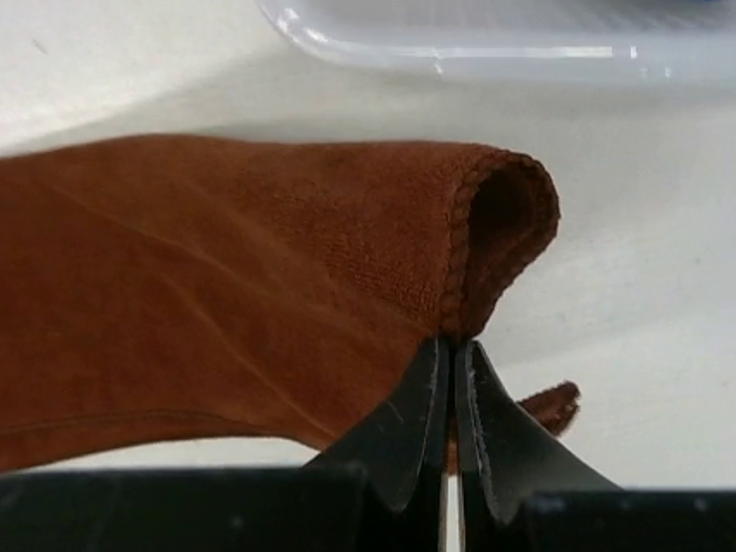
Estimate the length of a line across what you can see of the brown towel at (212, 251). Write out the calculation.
Actual size ~ 14.8 cm
Endpoints: (197, 136), (236, 434)
Size in the image = sqrt((236 - 197)**2 + (434 - 136)**2) = 301 px
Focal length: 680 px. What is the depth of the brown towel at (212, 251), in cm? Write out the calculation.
Depth = focal length * actual size / size in the image = 680 * 14.8 / 301 = 33.4 cm
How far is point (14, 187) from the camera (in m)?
0.322
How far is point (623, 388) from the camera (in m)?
0.364
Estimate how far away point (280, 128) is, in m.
0.325
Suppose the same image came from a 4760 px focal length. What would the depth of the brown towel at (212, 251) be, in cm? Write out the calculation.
Depth = focal length * actual size / size in the image = 4760 * 14.8 / 301 = 234.0 cm
